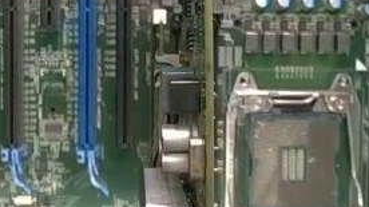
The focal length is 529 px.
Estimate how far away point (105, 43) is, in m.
0.291
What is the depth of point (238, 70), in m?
0.294
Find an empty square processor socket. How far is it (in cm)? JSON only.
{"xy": [292, 159], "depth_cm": 29.5}
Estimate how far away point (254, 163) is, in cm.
29.4
